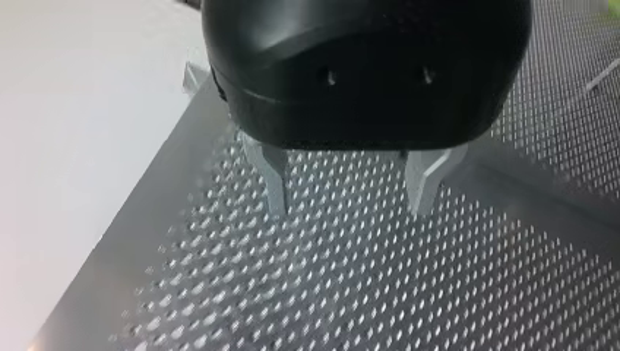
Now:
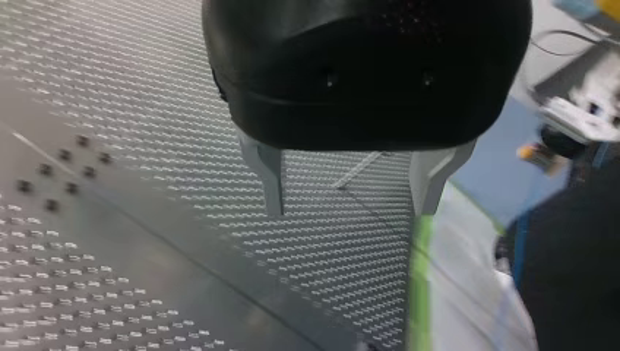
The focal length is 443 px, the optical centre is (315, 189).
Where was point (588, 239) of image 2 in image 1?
out of view
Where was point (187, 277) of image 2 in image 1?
[525, 199]
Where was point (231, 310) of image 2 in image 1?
[564, 220]
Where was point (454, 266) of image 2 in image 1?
out of view
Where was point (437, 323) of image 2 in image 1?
out of view
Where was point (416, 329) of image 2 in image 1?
out of view
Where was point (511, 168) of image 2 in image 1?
out of view
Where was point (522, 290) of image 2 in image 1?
out of view
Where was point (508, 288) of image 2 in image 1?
out of view
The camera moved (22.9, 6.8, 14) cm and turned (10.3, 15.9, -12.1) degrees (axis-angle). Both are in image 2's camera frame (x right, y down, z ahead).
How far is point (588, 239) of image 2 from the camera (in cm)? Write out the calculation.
Match in image 1: out of view, so can't triangulate
Depth ≈ 100.5 cm
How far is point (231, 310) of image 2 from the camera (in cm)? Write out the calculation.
Match in image 1: (564, 220)
Lens distortion: small
With the camera's turn undone = (564, 220) rotated by (-10.3, -15.9, 12.1) degrees = (408, 331)
Disparity in x = 408 − 231 = 177 px
Pixels from centre = 408 − 315 = 93 px
Depth = (focal length × move right − pixels from centre × move ahead) ÷ disparity = (443 × 22.9 − 93 × 14) ÷ 177 = (10144.7 − 1302) ÷ 177 = 8842.7 ÷ 177 = 50.0 cm
